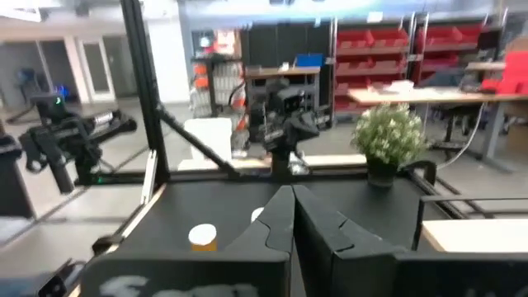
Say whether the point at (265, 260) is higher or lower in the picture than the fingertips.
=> In the picture, the point at (265, 260) appears lower than the fingertips.
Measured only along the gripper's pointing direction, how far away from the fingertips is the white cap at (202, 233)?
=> 11.2 in along the approach axis.
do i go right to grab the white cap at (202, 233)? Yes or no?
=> No
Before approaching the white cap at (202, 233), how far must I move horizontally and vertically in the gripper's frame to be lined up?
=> The gripper should go 4.7 in to the left and 9.5 in down.
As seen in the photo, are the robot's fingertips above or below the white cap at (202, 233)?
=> The robot's fingertips appear above the white cap at (202, 233) in the photo.
